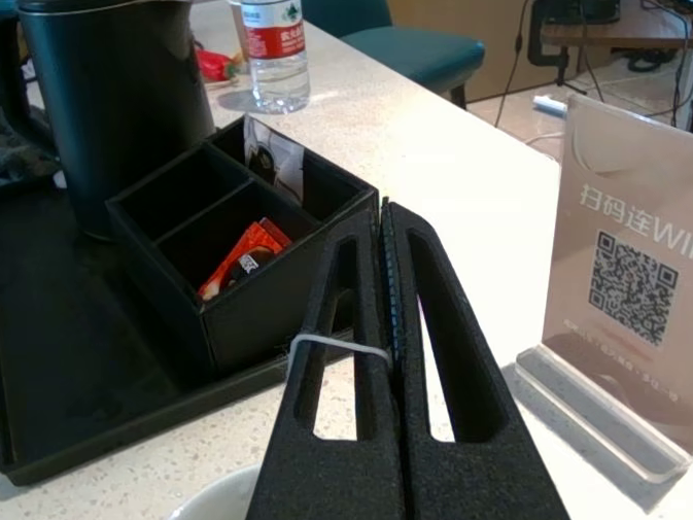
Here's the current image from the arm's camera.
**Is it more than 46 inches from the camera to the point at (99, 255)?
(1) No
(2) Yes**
1

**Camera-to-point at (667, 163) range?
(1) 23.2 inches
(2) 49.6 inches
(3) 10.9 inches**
3

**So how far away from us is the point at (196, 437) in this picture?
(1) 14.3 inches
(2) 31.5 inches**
1

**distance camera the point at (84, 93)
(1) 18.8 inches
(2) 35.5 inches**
1

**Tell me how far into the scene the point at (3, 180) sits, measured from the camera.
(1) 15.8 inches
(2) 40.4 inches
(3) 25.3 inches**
3

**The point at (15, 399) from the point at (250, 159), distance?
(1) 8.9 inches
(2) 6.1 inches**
1

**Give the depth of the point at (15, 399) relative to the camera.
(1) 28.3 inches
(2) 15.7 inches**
2

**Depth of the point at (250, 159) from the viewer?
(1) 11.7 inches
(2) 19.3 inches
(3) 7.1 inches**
2

